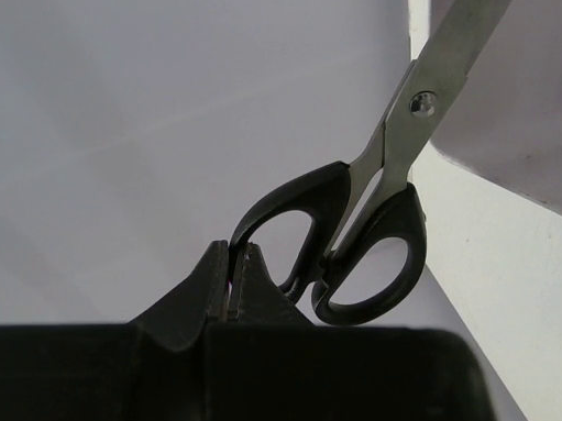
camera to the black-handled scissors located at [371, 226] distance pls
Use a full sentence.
The range from the camera to the black-handled scissors located at [371, 226] is 5 in.
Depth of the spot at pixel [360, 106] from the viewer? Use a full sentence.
The camera's distance to the spot at pixel [360, 106] comes out to 21 in.
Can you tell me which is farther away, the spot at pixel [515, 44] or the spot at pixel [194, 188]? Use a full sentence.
When the spot at pixel [515, 44] and the spot at pixel [194, 188] are compared by camera distance, the farther is the spot at pixel [194, 188].
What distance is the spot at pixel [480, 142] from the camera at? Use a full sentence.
Measured from the camera, the spot at pixel [480, 142] is 5 in away.
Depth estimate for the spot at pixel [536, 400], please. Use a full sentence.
Measured from the camera, the spot at pixel [536, 400] is 19 in away.
